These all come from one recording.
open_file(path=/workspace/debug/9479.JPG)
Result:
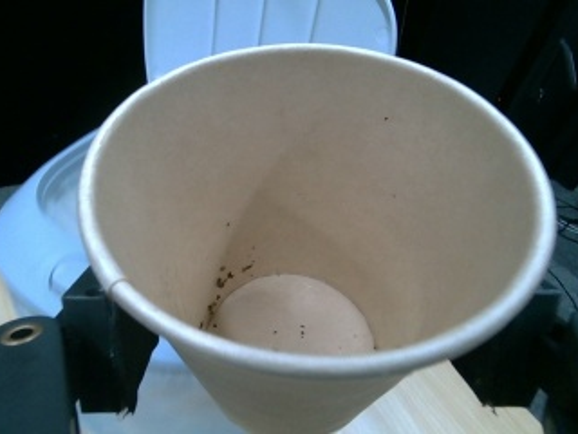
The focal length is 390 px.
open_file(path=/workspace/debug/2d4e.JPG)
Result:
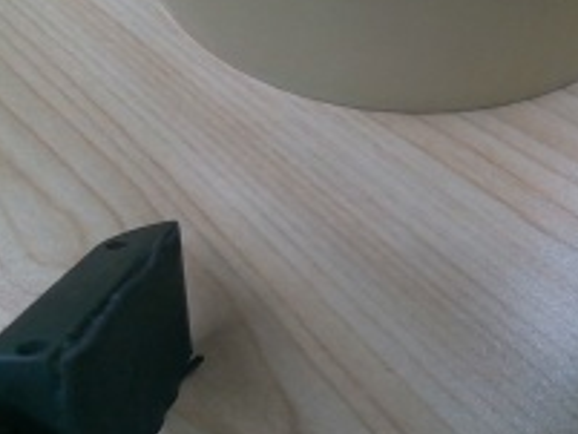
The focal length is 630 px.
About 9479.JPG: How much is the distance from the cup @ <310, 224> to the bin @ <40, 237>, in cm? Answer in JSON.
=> {"result_cm": 14.1}
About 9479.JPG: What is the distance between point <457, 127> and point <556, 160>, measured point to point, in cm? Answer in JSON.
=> {"result_cm": 228.6}
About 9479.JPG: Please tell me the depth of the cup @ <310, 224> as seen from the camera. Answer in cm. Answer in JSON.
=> {"result_cm": 13.8}
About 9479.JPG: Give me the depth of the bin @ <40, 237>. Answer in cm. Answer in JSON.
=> {"result_cm": 18.8}
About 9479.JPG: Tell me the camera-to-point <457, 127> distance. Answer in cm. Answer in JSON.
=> {"result_cm": 8.4}
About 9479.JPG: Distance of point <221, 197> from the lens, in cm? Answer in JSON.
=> {"result_cm": 11.2}
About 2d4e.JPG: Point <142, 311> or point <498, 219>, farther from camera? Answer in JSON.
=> {"result": "point <498, 219>"}
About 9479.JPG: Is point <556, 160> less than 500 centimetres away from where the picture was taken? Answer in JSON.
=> {"result": true}
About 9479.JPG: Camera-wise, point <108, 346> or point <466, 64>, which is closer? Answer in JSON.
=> {"result": "point <108, 346>"}
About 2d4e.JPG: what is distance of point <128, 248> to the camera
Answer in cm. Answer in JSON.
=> {"result_cm": 8.2}
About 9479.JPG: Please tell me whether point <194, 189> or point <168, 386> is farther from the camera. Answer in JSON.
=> {"result": "point <168, 386>"}
